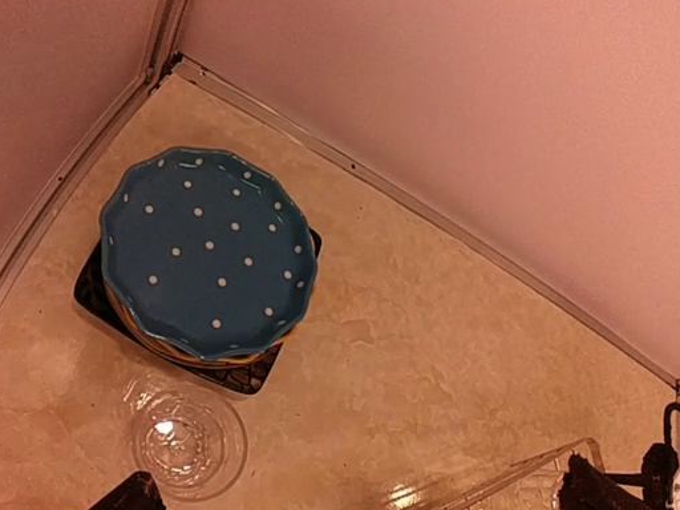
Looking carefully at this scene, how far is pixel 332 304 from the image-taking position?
19.75 inches

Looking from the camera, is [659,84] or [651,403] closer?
[659,84]

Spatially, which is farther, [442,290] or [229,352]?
[442,290]

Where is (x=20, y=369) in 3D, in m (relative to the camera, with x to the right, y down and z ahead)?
(-0.274, 0.096, 0.329)

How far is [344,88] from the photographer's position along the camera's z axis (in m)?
0.535

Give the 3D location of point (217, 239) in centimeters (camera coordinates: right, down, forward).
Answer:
(-10.9, -1.4, 40.8)

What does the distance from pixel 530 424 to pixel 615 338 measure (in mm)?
319

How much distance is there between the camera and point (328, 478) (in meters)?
0.419

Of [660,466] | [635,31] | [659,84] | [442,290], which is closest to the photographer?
[660,466]

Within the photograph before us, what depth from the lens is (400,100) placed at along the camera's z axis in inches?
20.79

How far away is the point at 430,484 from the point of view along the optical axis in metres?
0.466

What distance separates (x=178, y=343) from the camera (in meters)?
0.343

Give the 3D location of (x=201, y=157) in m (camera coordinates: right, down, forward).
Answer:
(-0.129, -0.091, 0.419)

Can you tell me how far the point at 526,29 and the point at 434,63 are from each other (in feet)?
0.352

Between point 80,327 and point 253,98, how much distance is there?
35.1 centimetres

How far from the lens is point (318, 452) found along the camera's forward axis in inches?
16.79

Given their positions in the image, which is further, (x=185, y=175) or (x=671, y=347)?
(x=671, y=347)

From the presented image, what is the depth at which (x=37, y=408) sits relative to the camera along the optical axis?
1.065ft

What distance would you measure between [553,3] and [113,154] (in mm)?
468

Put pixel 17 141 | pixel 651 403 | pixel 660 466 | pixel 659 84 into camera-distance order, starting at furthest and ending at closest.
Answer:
1. pixel 651 403
2. pixel 659 84
3. pixel 17 141
4. pixel 660 466

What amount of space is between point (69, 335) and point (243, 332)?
0.522ft

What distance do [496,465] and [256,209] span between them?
41.1 cm

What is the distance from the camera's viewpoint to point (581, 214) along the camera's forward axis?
0.578 meters
